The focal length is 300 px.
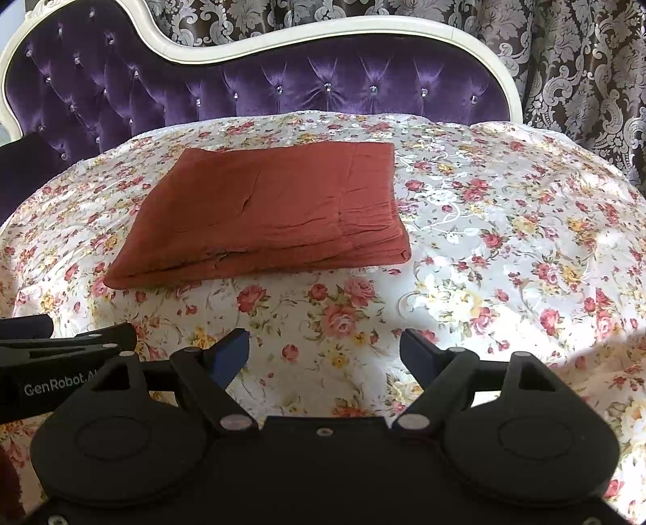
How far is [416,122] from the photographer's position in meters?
0.49

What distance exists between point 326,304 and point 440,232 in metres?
0.14

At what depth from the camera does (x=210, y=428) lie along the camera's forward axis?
0.05 m

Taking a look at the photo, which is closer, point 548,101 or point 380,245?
point 380,245

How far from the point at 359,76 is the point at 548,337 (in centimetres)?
53.1

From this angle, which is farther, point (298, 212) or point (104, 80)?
point (104, 80)

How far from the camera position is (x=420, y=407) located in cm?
6.1

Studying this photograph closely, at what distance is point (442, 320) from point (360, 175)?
161 mm

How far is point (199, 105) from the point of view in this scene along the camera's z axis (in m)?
0.57

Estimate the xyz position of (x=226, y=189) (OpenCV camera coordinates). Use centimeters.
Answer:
(-11.2, -8.4, 31.7)

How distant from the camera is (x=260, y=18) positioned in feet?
1.56

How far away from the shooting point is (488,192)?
0.33 metres

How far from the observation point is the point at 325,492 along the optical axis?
0.04 metres

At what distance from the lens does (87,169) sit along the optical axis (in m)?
0.51

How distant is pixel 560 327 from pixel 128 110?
0.89 metres

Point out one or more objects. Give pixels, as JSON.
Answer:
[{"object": "patterned curtain", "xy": [585, 61]}]

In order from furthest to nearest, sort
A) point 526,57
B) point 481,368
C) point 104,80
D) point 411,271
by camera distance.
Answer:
point 104,80 > point 526,57 > point 411,271 > point 481,368

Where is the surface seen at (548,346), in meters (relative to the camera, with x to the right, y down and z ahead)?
(0.183, 0.068, 0.192)
